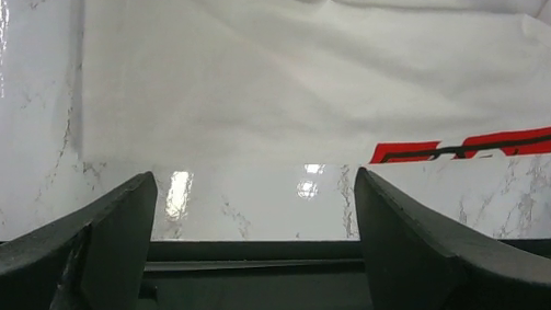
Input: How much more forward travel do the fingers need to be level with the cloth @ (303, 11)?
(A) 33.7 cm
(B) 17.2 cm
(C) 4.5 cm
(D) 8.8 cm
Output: (B) 17.2 cm
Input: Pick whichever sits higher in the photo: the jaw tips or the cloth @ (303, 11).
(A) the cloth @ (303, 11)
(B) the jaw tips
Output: (A) the cloth @ (303, 11)
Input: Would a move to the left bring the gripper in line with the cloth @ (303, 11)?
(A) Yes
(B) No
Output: (B) No
